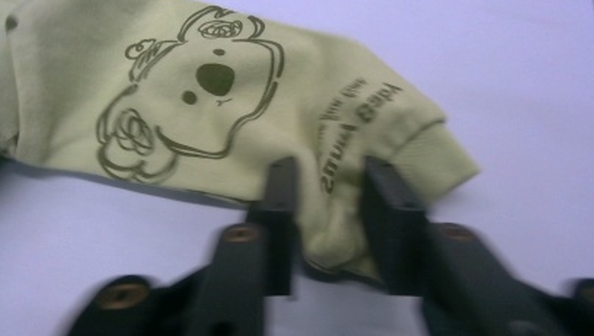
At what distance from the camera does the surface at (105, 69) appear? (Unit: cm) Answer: 12.4 cm
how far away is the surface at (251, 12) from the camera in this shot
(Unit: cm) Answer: 16.0 cm
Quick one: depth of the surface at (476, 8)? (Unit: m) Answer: 0.164 m
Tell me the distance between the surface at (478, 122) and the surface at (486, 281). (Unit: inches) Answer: 3.8 in
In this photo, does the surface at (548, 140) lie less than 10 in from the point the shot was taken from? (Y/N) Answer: Y
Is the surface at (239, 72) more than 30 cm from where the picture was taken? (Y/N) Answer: N
